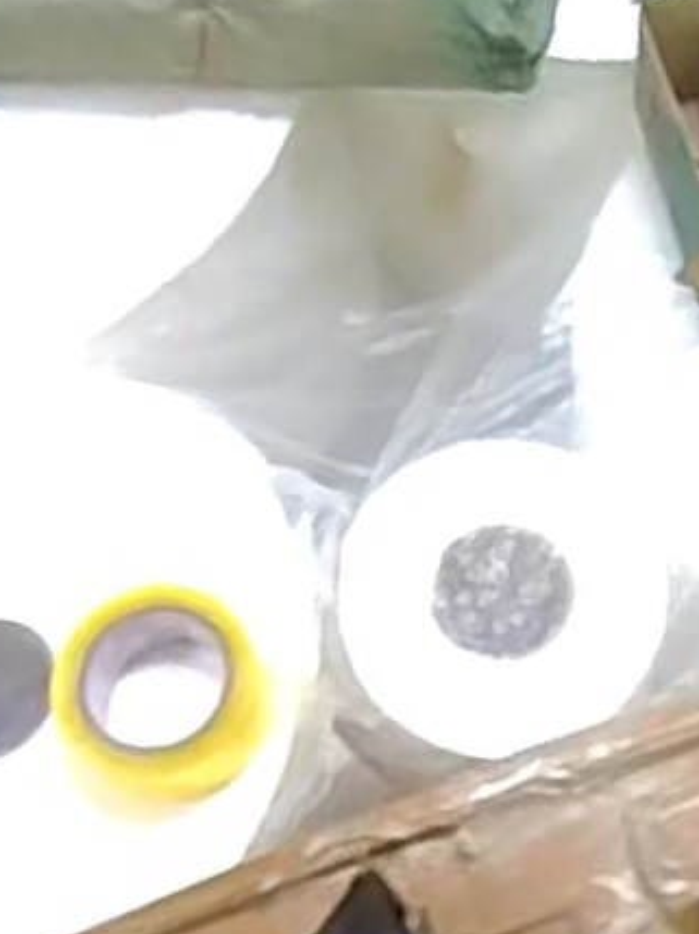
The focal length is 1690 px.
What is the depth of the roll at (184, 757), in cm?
92.9
